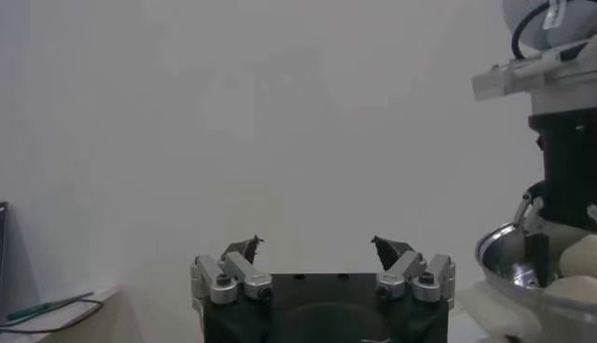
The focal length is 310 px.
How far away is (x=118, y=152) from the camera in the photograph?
0.61 m

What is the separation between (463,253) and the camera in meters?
0.61

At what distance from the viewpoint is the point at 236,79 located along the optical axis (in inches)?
23.10

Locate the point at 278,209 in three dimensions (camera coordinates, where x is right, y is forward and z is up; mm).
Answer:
(-43, 611, -72)

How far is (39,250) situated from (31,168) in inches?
6.79

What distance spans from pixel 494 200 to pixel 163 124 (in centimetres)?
66.2

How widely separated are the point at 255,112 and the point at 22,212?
1.737ft

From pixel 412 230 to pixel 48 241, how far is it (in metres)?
0.75

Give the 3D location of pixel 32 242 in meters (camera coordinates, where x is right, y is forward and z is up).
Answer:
(-0.561, 0.636, -0.146)

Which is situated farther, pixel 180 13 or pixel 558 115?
pixel 180 13

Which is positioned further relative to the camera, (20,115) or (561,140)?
(20,115)

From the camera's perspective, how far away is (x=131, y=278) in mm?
639

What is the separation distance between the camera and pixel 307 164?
0.60 metres

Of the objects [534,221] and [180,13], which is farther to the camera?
[180,13]

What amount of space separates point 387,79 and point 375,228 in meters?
0.29

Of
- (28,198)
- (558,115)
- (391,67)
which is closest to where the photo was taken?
(558,115)

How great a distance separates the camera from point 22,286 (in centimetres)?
64.5

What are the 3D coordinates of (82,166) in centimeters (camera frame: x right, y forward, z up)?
(-44.2, 61.8, 1.3)

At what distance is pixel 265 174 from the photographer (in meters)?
0.60

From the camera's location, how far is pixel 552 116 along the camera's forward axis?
0.839ft

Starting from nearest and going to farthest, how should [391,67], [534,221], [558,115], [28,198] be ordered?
[558,115] < [534,221] < [391,67] < [28,198]

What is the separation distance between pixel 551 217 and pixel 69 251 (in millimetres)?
811

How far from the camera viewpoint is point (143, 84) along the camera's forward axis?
597mm
